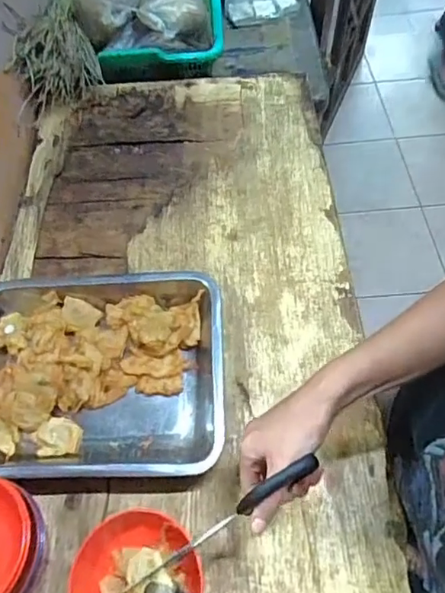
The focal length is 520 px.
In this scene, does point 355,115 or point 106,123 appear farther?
point 355,115

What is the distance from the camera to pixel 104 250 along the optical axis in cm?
67.4

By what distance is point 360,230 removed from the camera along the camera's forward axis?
151.8 centimetres

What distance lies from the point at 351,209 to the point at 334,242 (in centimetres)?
93.0

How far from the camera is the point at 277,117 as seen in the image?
0.772 m

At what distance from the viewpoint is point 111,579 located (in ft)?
1.607

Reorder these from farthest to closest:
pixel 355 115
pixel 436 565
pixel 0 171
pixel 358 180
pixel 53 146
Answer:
pixel 355 115 > pixel 358 180 > pixel 53 146 > pixel 0 171 > pixel 436 565

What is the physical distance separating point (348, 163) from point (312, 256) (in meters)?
1.094

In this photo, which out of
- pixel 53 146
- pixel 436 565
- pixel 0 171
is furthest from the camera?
pixel 53 146

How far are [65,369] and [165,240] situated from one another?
215 millimetres

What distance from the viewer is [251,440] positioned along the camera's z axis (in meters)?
0.447

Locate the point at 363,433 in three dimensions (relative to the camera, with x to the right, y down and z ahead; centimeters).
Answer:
(14.4, 13.8, 55.6)

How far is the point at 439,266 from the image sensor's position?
1.428m

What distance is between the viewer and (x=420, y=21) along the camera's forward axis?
86.60 inches

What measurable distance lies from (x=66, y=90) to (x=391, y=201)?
1.088 metres

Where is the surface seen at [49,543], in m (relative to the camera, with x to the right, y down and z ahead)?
(-0.167, 0.236, 0.519)

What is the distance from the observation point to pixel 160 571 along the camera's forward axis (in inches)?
16.79

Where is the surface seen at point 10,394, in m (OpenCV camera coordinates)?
(-0.220, 0.101, 0.544)

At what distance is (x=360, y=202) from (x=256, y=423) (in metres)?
1.221

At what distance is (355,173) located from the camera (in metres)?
1.611

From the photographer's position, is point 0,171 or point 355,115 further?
point 355,115

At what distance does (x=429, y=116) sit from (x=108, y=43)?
4.322 ft

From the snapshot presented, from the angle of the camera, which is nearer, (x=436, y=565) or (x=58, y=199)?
(x=436, y=565)
